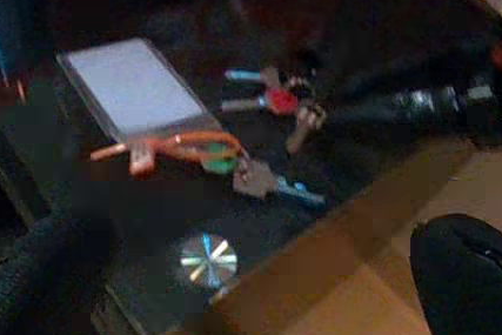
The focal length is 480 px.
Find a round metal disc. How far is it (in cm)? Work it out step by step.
Pixel: (207, 255)
Edge pixels: (180, 260), (236, 260)
Size in the image = 236 - 180 = 56 px
Real size ~ 3.1 cm
Depth = focal length * real size / size in the image = 480 * 3.1 / 56 = 26.6 cm
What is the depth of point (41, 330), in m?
0.071
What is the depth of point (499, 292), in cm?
7.1
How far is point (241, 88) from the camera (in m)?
0.325
